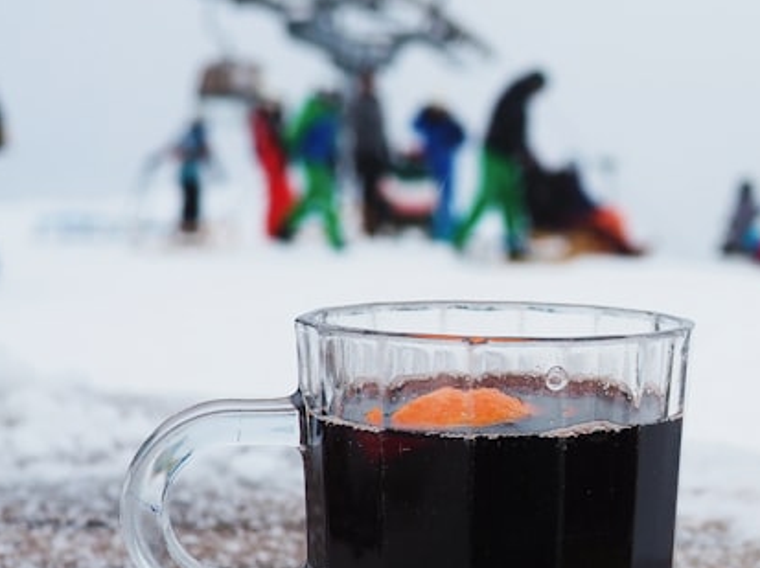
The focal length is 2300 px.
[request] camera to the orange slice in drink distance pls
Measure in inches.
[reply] 17.6 in
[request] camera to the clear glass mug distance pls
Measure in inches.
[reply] 17.5 in
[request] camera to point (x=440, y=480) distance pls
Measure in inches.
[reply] 17.5 in
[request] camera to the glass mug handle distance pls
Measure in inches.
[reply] 18.7 in
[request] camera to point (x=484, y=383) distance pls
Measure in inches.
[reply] 17.5 in
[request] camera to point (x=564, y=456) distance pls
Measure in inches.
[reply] 17.6 in
